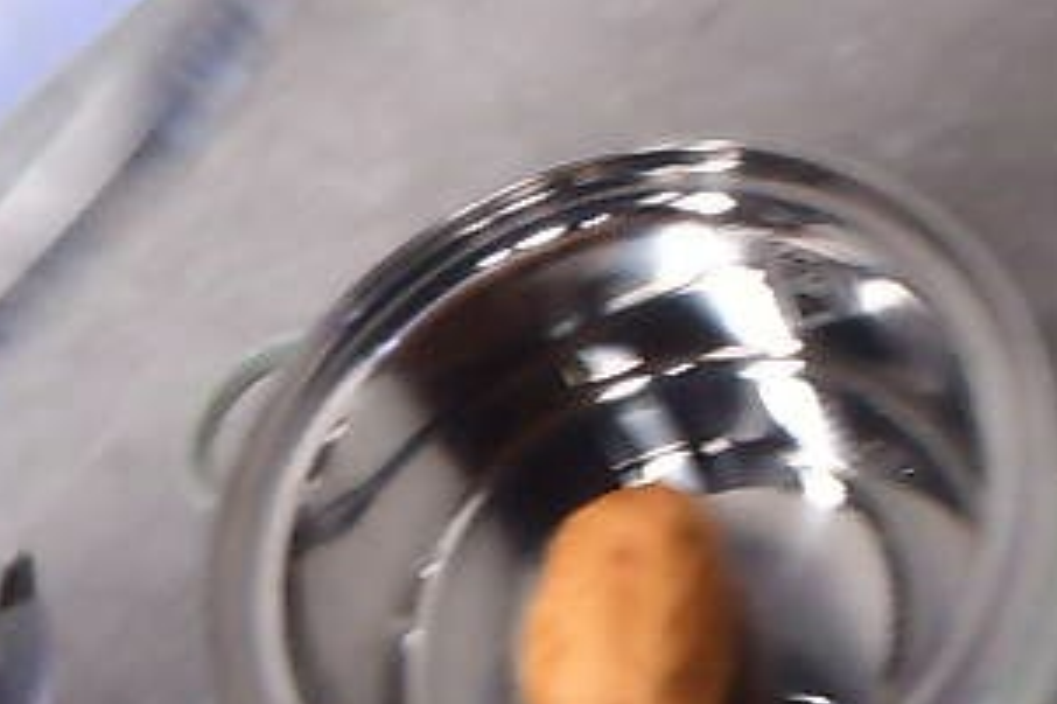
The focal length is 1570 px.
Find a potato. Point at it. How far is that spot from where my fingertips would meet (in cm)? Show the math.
Where the fingertips would meet: at (604, 597), depth: about 13.4 cm
Potato: at (628, 656), depth: about 42.4 cm
Forward = object depth - fingertip depth = 42.4 - 13.4 = 29.0 cm
Right of the fingertips: about 0.6 cm
Down from the fingertips: about 7.2 cm
Distance = sqrt(forward^2 + right^2 + down^2) = sqrt(29.0^2 + 0.6^2 + 7.2^2) = 29.9 cm
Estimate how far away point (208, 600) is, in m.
0.437
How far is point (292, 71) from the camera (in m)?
0.806
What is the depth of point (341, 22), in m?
0.818
